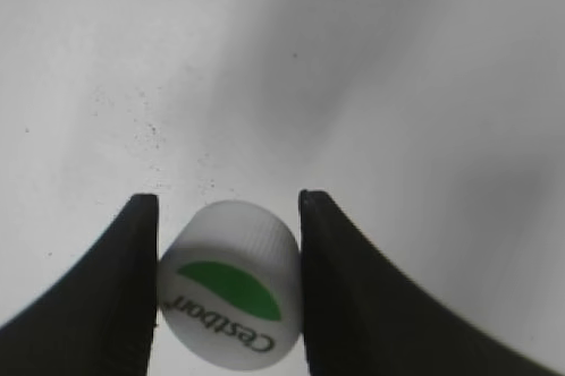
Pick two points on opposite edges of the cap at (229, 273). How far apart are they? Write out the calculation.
Actual size ≈ 3.5 cm
Endpoints: (229, 201), (229, 368)
Size in the image = 368 − 201 = 167 px
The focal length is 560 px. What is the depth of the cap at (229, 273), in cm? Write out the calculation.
Depth = focal length × actual size / size in the image = 560 × 3.5 / 167 = 11.7 cm
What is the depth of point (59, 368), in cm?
6.3
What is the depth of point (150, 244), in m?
0.102
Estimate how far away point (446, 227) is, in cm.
17.0
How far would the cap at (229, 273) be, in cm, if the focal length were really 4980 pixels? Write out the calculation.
Depth = focal length × actual size / size in the image = 4980 × 3.5 / 167 = 104.4 cm
